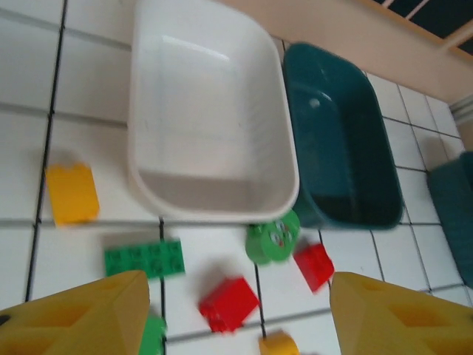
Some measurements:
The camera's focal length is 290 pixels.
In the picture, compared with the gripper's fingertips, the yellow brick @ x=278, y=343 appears lower.
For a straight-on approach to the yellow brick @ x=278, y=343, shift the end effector 4 cm right and 19 cm down.
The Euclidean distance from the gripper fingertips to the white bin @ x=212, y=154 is 24 cm.
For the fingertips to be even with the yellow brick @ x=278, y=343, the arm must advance 11 cm.
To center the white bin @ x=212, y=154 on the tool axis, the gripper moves 3 cm left and 5 cm down.
